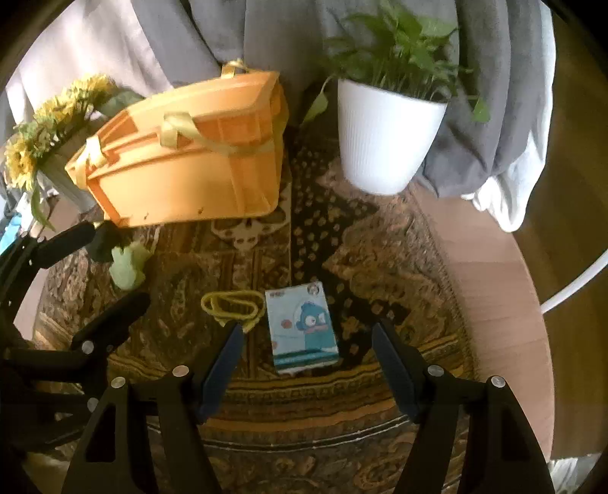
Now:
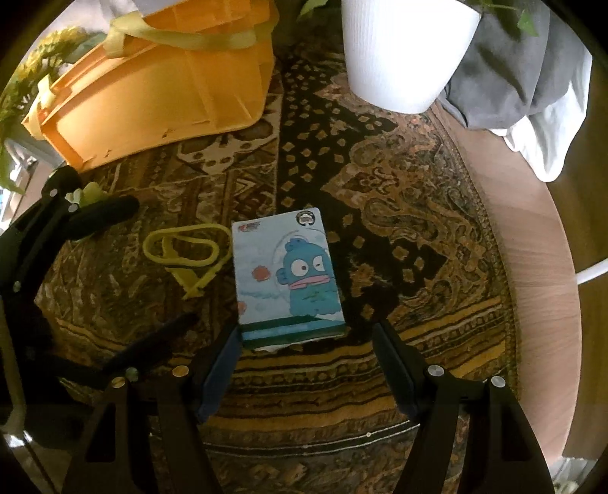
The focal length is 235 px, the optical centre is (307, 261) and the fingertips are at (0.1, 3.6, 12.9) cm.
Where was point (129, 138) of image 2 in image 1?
[167, 208]
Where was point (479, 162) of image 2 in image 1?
[445, 229]
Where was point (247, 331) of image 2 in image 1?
[278, 359]
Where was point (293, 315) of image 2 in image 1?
[307, 348]
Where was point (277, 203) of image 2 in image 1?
[292, 276]
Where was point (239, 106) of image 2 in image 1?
[262, 198]
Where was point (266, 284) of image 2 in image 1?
[289, 330]
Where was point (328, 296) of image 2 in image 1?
[328, 337]
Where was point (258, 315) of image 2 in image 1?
[284, 349]
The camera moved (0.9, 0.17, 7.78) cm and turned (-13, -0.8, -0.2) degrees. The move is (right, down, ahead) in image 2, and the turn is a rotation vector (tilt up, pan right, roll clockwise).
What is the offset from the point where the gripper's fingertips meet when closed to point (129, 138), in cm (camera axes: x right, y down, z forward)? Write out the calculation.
Match in image 1: (167, 208)
Lens distortion: too large to triangulate
Depth by eye ≈ 17.5 cm
Right of the camera ≈ -19.7 cm
Down from the camera ≈ -13.6 cm
Offset = (right, down, depth) - fingertips = (-19.7, -13.6, 17.5) - (0.1, 3.6, 12.9) = (-19.8, -17.2, 4.6) cm
Would closing now pinch that exact spot? no
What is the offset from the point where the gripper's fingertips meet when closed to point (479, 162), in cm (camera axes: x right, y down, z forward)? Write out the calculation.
Match in image 1: (445, 229)
Lens distortion: too large to triangulate
Depth by eye ≈ 18.9 cm
Right of the camera ≈ 18.9 cm
Down from the camera ≈ -10.9 cm
Offset = (right, down, depth) - fingertips = (18.9, -10.9, 18.9) - (0.1, 3.6, 12.9) = (18.8, -14.5, 6.0) cm
Would closing now pinch that exact spot? no
